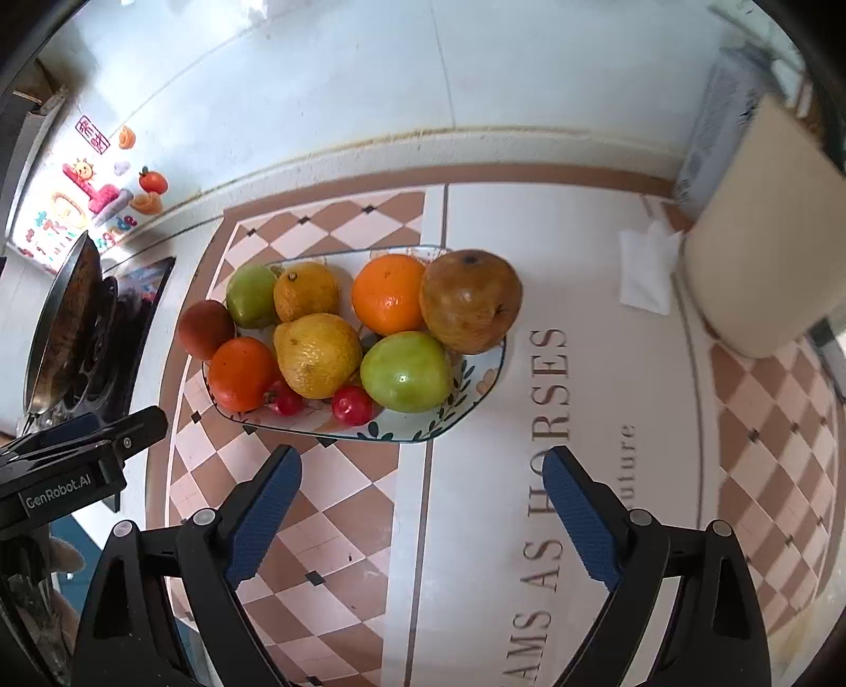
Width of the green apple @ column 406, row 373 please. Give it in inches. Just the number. 2.3
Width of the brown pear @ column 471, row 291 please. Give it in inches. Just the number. 2.4
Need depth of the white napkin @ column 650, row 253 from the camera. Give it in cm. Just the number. 22.6
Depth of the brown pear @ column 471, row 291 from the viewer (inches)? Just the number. 6.8
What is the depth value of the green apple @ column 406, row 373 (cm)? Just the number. 19.8
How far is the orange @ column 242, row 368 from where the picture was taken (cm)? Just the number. 22.6
